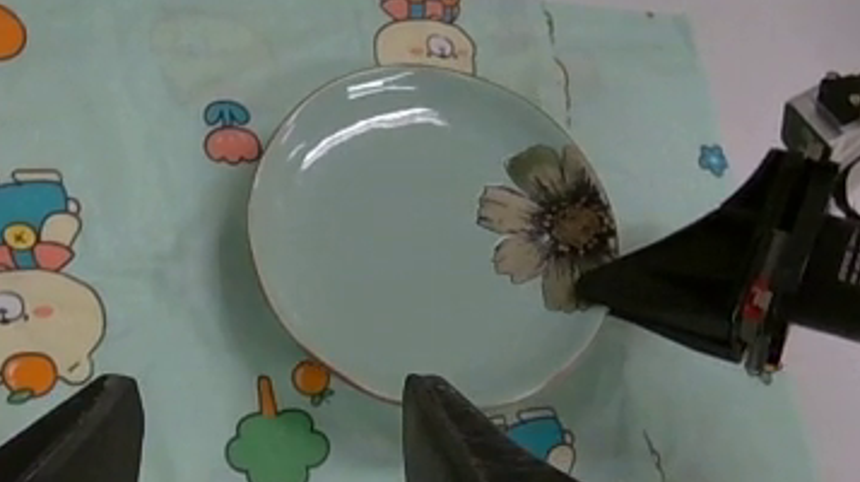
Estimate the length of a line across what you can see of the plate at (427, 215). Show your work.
True span ≈ 19.8 cm
Edge pixels: (250, 226), (616, 245)
Span in the image = √((616 - 250)² + (245 - 226)²) = 366 px
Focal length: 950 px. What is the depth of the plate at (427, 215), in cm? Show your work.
Depth = focal length · true span / span in the image = 950 · 19.8 / 366 = 51.4 cm
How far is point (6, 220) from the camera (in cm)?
47.4
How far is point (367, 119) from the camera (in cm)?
54.4
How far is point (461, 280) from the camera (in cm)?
52.1
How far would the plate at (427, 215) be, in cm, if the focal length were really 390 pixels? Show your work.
Depth = focal length · true span / span in the image = 390 · 19.8 / 366 = 21.1 cm
